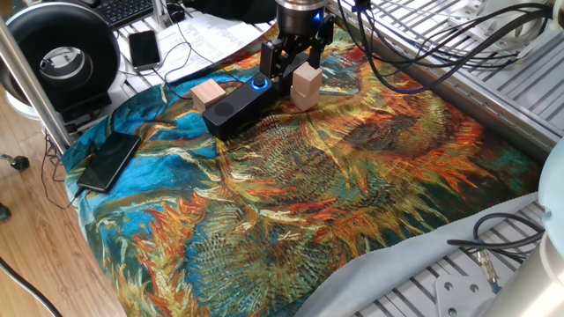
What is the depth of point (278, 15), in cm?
62.9
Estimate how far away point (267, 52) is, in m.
0.644
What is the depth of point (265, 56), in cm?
65.3
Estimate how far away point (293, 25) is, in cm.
61.9
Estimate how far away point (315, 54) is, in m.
0.739
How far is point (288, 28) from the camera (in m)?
0.627
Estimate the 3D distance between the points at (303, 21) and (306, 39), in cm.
6.5
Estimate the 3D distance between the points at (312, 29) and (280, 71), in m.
0.090
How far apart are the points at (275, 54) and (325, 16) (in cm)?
12.1
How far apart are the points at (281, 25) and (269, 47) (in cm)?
4.0
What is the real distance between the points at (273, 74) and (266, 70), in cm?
1.3
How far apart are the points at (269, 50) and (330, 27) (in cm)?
13.2
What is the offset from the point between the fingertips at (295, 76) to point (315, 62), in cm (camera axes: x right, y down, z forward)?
3.6, -2.7, 0.6
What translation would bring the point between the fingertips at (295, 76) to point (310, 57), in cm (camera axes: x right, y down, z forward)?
2.8, -3.6, 0.9
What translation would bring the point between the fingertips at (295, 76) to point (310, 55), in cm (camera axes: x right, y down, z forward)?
2.8, -3.9, 0.7
